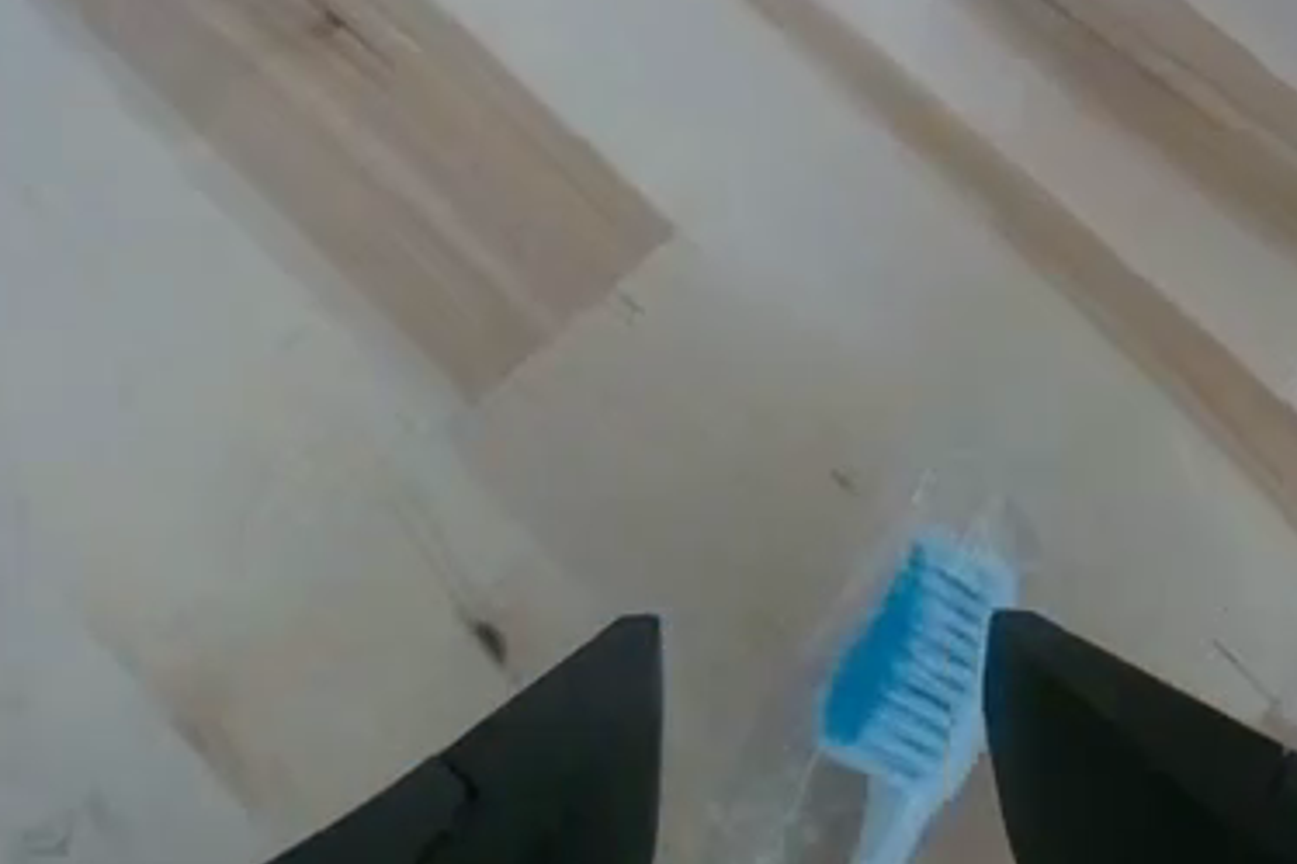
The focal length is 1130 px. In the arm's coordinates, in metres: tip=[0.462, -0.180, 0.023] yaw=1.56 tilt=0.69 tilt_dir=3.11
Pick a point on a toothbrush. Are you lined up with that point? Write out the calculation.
Toothbrush: pixel (903, 709)
Spot straight below the gripper: (816, 701)
Error right in the picture ≈ 0.010 m
Error up in the picture ≈ -0.002 m
Picture right, in the arm's axes = (cos(yaw), sin(yaw)) = (cos(1.56), sin(1.56)) = (0.011, 1.000)
Picture up, in the arm's axes = (-sin(yaw), cos(yaw)) = (-1.000, 0.011)
Move = error right × picture right + error up × picture up = 0.010 × (0.011, 1.000) + (-0.002) × (-1.000, 0.011) = (0.002, 0.010) m
Target = tip + move = (0.462, -0.180) + (0.002, 0.010) = (0.464, -0.170) m
Length of the move = √(0.002² + 0.010²) = 0.010 m
Lined up (within 0.02 m)? 0.010 < 0.02, so yes
